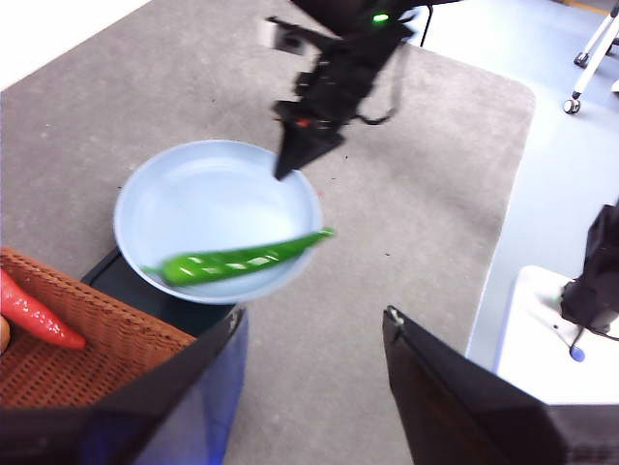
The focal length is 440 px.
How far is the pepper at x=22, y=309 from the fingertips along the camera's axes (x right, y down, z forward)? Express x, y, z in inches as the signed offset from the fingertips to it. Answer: -11.2, 1.9, 11.6
